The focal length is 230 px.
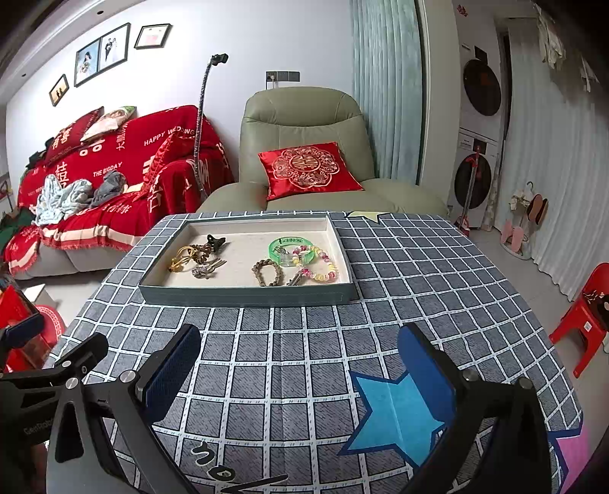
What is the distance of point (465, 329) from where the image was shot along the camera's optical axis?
0.24 metres

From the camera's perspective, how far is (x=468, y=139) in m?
1.24

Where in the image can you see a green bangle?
[291,245]

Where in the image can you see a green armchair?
[305, 152]

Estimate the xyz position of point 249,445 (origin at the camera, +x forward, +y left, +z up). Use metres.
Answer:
(0.146, 0.040, -0.155)

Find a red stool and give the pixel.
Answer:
(582, 323)

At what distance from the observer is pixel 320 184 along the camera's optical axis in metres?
0.94

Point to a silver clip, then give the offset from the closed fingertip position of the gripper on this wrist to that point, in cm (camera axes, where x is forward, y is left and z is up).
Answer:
(208, 268), offset (22.0, 14.2, 2.3)

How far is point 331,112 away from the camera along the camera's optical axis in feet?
3.83

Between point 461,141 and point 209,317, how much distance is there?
6.176 ft

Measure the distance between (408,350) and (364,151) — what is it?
1373 millimetres

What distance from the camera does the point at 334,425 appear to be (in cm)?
16.4

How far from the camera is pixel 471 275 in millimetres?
328

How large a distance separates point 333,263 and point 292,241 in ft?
0.28

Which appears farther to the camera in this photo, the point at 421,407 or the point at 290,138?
the point at 290,138

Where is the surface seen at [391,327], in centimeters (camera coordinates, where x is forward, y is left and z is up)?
(25.5, -11.1, -8.1)

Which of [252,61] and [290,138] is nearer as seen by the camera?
[290,138]

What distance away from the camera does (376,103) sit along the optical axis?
3.763 ft

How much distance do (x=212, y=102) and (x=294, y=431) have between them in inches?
75.22

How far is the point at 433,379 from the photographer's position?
6.3cm

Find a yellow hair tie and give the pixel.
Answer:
(183,258)

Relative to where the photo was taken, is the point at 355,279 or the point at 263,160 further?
the point at 263,160

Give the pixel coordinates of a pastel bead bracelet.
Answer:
(318, 262)
